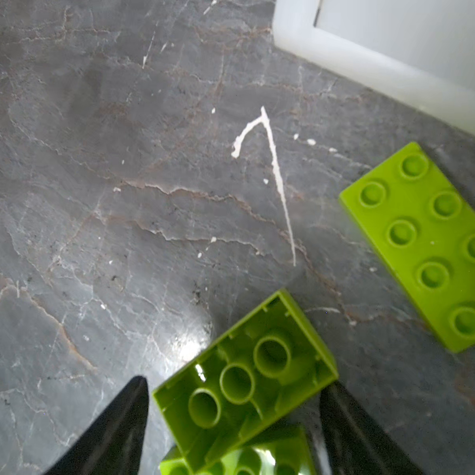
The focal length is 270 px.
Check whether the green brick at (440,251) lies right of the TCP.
Yes.
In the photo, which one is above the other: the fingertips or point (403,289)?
Point (403,289).
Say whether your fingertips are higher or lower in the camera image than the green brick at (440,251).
Lower.
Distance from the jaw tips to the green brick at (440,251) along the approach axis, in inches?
About 0.7 in.
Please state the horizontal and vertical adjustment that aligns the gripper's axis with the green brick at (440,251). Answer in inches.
2.8 in to the right, 1.7 in up.
